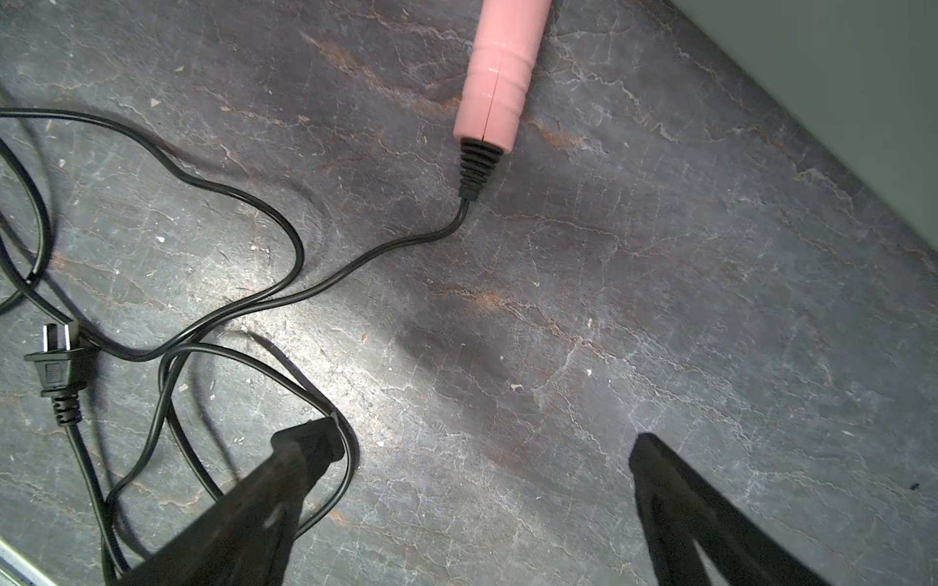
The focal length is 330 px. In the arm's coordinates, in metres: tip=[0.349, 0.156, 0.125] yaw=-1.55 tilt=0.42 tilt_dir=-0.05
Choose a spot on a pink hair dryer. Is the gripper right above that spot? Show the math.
Pink hair dryer: at (513, 21)
Going straight down, the gripper lands at: (458, 360)
Error right in the picture ≈ 0.025 m
Error up in the picture ≈ 0.168 m
Picture right, in the arm's axes = (cos(yaw), sin(yaw)) = (cos(-1.55), sin(-1.55)) = (0.021, -1.000)
Picture up, in the arm's axes = (-sin(yaw), cos(yaw)) = (1.000, 0.021)
Move = error right * picture right + error up * picture up = 0.025 * (0.021, -1.000) + 0.168 * (1.000, 0.021) = (0.169, -0.021) m
Target = tip + move = (0.349, 0.156) + (0.169, -0.021) = (0.518, 0.135) m
Distance to move = sqrt(0.169^2 + (-0.021)^2) = 0.170 m
Lined up (within 0.02 m)? 0.170 >= 0.02, so no
